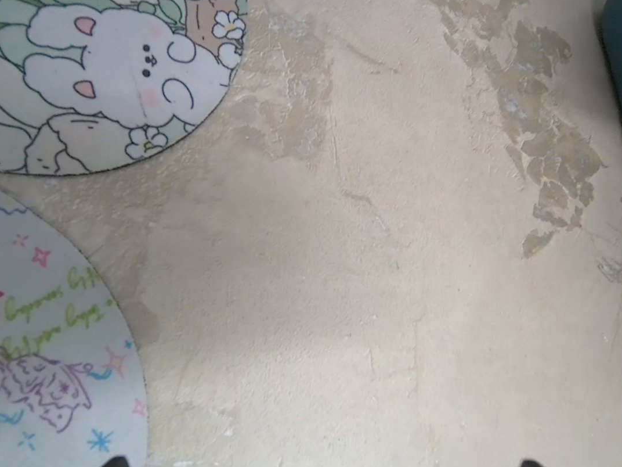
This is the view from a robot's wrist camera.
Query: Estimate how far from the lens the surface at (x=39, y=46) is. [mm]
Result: It's about 165 millimeters away.
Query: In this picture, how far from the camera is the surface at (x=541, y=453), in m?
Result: I'd estimate 0.215 meters.
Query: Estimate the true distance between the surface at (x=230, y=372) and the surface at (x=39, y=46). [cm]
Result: It's about 14.4 centimeters.
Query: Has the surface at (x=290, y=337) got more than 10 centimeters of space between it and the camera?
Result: Yes
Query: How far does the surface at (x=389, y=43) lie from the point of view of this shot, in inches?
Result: It's about 9.0 inches away.
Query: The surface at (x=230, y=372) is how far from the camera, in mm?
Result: It's 166 millimeters away.
